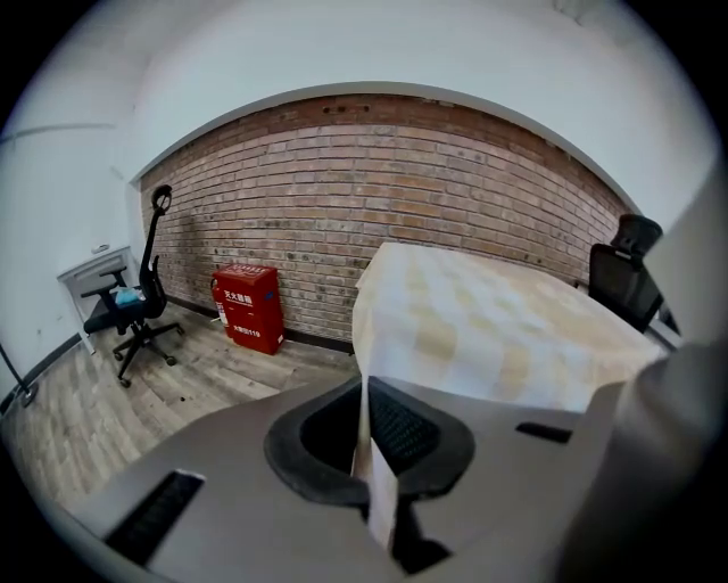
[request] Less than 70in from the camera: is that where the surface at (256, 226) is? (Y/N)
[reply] Y
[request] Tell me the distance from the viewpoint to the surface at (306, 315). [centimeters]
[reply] 109.0cm
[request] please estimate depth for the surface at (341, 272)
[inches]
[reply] 36.8in
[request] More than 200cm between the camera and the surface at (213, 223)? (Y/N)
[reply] N
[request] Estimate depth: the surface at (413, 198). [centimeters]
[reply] 73.2cm
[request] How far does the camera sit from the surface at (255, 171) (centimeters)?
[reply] 76.2cm
